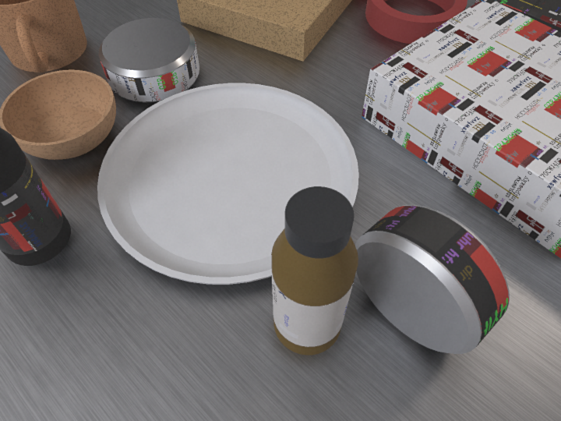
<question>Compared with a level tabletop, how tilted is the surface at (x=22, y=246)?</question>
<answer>90 deg</answer>
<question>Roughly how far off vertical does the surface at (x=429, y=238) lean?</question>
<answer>83 deg</answer>
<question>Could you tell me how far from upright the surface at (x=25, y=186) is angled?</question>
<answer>0 deg</answer>
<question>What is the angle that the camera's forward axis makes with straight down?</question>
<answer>36 deg</answer>
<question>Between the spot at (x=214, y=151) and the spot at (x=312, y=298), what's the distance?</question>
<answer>195 millimetres</answer>
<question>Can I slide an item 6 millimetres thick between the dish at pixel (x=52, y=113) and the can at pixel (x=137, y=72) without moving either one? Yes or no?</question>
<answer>yes</answer>
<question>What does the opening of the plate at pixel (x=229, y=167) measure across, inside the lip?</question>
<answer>187 millimetres</answer>
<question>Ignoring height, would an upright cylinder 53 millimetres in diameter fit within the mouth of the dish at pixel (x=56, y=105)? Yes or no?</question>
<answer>yes</answer>
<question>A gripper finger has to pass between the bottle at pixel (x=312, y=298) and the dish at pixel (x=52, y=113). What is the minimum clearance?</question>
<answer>192 millimetres</answer>
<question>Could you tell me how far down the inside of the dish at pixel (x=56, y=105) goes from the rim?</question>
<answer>28 millimetres</answer>
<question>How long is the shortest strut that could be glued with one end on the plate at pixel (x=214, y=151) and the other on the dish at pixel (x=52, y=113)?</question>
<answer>8 millimetres</answer>
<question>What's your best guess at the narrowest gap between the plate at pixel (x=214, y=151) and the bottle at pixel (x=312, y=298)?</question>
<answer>11 millimetres</answer>
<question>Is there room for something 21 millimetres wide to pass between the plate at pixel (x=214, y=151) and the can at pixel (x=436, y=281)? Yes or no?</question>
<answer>yes</answer>
